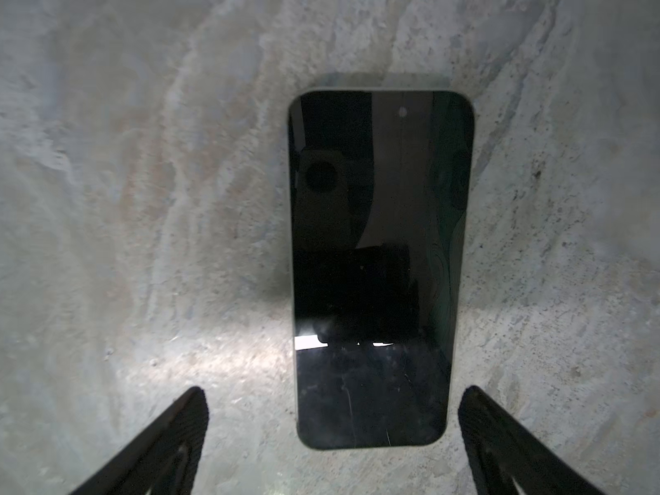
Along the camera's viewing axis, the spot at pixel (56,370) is 4.9 inches out.
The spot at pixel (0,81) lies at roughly 4.0 inches from the camera.
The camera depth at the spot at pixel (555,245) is 4.9 inches.
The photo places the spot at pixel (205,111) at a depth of 4.2 inches.
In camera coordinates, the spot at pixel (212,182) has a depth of 4.4 inches.
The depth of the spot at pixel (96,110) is 4.2 inches.
